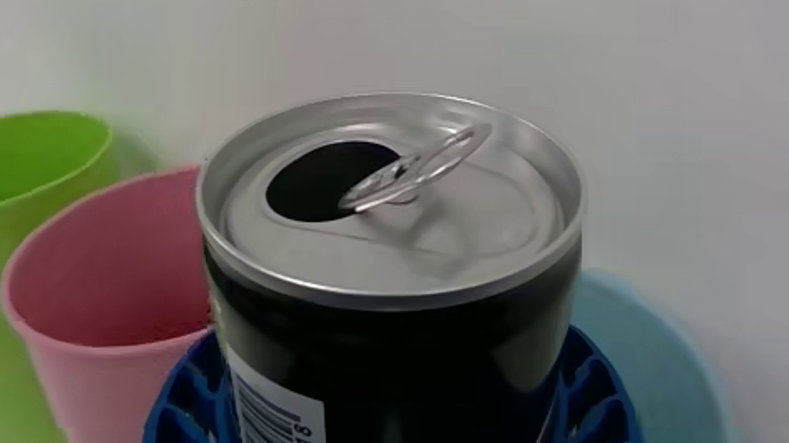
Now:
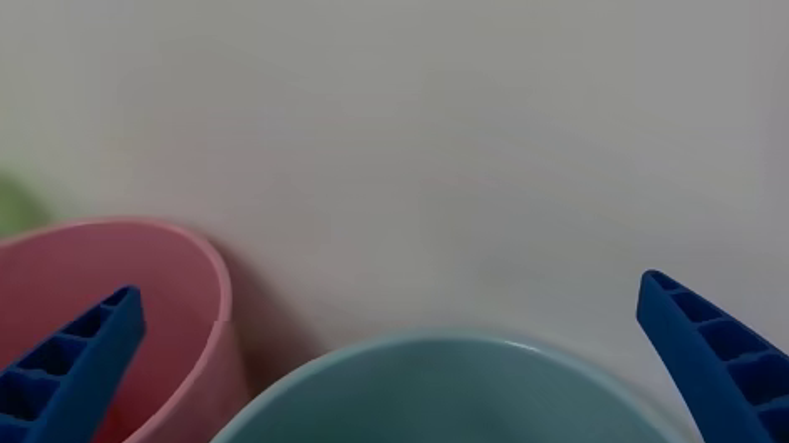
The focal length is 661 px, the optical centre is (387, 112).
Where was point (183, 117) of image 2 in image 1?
[304, 80]
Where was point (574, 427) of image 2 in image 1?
[601, 327]
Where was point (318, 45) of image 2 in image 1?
[423, 23]
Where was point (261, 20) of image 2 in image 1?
[380, 3]
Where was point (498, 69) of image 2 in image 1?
[560, 41]
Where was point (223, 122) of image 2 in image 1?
[337, 84]
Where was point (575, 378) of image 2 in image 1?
[605, 286]
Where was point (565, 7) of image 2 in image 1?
out of view
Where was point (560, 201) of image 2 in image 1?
[600, 143]
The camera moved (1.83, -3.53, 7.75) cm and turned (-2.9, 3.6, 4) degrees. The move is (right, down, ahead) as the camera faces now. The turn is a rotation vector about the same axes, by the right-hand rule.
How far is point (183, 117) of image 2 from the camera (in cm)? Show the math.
Same point in image 1: (304, 80)
Lens distortion: small
With the camera's turn undone = (304, 80) rotated by (2.9, -3.6, -4) degrees = (258, 53)
Disparity in x = 258 − 183 = 75 px
Pixels from centre = 258 − 387 = -129 px
Depth = (focal length × move right − pixels from centre × move ahead) / disparity = (661 × 1.83 − (-129) × 7.75) / 75 = (1209.63 − (-999.75)) / 75 = 2209.38 / 75 = 29.5 cm
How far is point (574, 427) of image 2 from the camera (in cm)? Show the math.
Same point in image 1: (601, 327)
Lens distortion: small
With the camera's turn undone = (601, 327) rotated by (2.9, -3.6, -4) degrees = (566, 274)
Disparity in y = 274 − 427 = -153 px
Pixels from centre = 274 − 112 = 162 px
Depth = (focal length × move down − pixels from centre × move ahead) / disparity = (661 × (-3.53) − 162 × 7.75) / (-153) = (-2333.33 − 1255.5) / (-153) = -3588.83 / (-153) = 23.5 cm
